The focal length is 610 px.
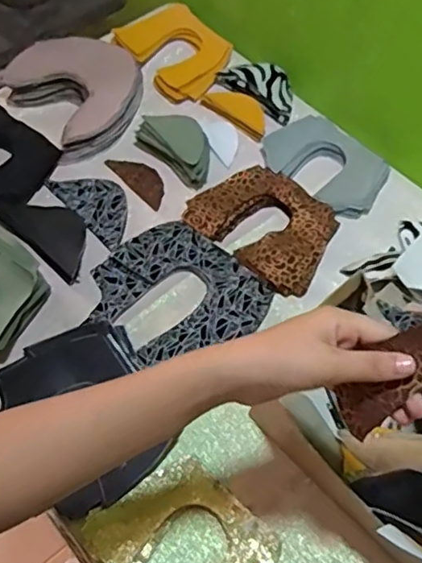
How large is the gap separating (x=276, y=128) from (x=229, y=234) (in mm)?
196

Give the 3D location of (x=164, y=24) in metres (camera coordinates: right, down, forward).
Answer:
(-0.071, -0.387, 0.931)

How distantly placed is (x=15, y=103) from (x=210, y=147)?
28.2 centimetres

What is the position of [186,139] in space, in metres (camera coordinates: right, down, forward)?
(-0.033, -0.182, 0.789)

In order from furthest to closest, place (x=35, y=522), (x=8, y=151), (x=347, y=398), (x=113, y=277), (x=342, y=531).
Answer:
(x=35, y=522) > (x=8, y=151) > (x=113, y=277) > (x=342, y=531) > (x=347, y=398)

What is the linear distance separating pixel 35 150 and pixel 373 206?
1.468 feet

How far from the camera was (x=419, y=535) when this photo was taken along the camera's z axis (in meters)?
0.512

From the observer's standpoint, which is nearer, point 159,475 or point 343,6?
point 159,475

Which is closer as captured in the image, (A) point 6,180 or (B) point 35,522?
(A) point 6,180

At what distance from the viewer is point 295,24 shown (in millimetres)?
839

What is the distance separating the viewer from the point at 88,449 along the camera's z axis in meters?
0.372

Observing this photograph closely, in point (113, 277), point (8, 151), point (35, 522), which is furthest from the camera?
point (35, 522)

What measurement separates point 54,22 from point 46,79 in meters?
0.222

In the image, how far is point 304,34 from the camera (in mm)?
833

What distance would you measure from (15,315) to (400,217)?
1.595ft

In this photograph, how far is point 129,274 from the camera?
2.353ft

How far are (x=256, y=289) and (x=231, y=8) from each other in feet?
1.585

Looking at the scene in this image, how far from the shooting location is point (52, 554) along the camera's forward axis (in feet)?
3.881

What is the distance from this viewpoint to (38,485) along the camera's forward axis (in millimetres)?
364

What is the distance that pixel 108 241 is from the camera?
746 mm

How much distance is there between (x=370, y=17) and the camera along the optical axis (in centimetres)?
74.7

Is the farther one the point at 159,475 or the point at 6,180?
the point at 6,180

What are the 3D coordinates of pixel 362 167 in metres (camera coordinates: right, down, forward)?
(0.191, -0.145, 0.797)
